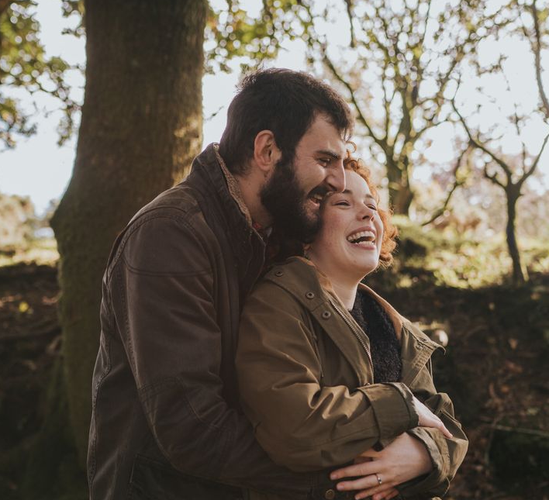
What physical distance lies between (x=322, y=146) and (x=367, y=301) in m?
0.92

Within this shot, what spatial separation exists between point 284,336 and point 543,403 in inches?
163

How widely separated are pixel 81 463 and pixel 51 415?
0.64m

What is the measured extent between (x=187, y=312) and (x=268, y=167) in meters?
0.97

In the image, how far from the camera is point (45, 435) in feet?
14.9

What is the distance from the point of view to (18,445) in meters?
5.06

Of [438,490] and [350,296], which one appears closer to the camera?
[438,490]

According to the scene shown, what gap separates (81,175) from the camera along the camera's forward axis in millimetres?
4001

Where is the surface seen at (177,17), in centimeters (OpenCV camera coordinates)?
(-73, -177, 405)

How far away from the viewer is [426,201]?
51.9 feet

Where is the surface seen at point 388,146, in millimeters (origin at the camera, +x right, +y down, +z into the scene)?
(2276, -2067, 10519)

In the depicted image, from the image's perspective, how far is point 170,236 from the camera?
2.13 meters

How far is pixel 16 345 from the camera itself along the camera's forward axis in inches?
239

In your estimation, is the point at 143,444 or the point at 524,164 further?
the point at 524,164

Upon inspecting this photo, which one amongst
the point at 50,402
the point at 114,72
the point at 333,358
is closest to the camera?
the point at 333,358

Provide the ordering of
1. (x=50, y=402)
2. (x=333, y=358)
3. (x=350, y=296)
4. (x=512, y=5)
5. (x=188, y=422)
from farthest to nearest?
(x=512, y=5) > (x=50, y=402) > (x=350, y=296) > (x=333, y=358) > (x=188, y=422)

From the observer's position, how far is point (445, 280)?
675 centimetres

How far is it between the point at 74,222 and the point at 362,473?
2.85 meters

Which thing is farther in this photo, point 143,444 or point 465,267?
point 465,267

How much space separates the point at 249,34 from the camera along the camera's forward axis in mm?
6640

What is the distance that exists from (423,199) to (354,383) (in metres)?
14.2

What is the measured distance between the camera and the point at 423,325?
233 inches

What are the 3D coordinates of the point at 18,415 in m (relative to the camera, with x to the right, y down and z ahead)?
(-2.60, 1.68, 5.42)
